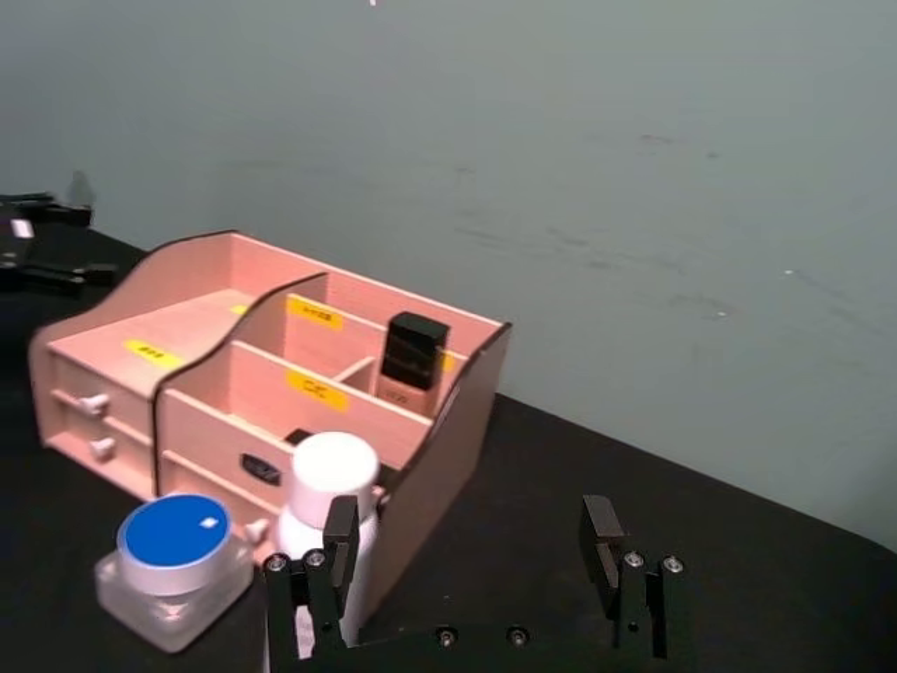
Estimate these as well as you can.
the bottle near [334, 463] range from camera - 226 mm
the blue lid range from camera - 288 mm
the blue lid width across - 54 mm
